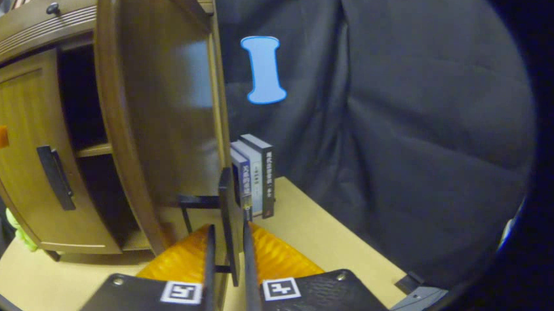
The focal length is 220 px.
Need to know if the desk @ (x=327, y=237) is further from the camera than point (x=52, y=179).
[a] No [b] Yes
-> b
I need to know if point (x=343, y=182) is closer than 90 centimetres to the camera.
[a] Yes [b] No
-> b
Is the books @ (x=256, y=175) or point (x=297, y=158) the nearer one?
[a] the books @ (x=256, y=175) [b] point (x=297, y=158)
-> a
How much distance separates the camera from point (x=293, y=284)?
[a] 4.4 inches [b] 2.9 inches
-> b
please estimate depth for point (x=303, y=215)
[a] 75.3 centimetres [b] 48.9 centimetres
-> a
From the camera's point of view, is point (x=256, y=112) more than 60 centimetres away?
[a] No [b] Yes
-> b
